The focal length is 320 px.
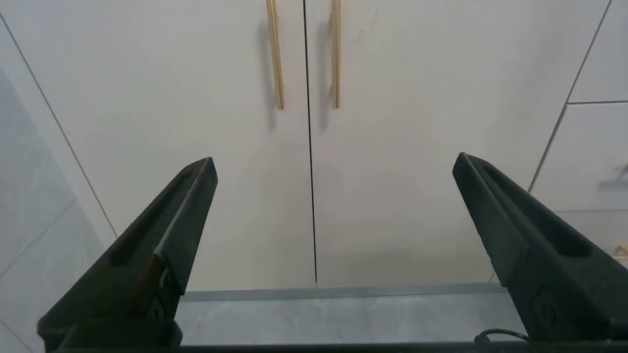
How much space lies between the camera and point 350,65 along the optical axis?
44.7 centimetres

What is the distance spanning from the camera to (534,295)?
84mm

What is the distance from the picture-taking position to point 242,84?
46.0 cm

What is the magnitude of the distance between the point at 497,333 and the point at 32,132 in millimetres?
999

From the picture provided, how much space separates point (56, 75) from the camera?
0.451m

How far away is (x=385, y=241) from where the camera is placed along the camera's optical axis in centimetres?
64.8

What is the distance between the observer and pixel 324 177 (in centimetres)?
55.5

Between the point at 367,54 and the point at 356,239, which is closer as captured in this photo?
the point at 367,54

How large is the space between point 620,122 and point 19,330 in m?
0.980

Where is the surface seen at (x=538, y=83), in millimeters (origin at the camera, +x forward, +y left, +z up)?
(466, -332, 144)

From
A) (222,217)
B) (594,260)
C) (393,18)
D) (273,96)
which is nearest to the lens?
(594,260)

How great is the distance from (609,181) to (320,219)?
52.9 centimetres

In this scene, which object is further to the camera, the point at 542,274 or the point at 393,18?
the point at 393,18

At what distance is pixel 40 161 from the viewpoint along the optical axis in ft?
1.647

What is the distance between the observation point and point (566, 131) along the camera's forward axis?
51.3cm

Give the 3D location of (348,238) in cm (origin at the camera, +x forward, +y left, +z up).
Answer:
(64.1, -7.2, -11.4)

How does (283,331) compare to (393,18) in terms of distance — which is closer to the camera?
(393,18)

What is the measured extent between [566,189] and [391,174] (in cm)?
33.3

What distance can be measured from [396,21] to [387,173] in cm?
23.8

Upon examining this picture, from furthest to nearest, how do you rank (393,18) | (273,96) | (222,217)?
(222,217)
(273,96)
(393,18)

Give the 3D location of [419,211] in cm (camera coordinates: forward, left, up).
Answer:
(60.3, -20.1, -5.6)

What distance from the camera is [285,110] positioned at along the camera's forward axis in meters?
0.483

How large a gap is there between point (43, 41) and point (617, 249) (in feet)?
3.581
